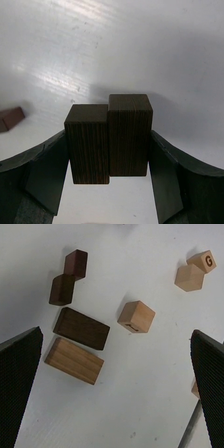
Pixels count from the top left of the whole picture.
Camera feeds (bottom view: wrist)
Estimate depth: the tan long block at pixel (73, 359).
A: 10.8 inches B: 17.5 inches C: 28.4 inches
A
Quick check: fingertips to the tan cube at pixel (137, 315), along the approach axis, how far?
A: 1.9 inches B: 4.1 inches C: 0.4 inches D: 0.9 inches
B
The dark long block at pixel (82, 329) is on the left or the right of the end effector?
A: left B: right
A
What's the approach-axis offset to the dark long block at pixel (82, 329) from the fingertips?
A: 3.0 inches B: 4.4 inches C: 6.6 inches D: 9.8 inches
A
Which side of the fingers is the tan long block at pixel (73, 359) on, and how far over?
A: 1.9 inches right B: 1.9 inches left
B
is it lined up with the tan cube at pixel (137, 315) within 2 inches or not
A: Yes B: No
B
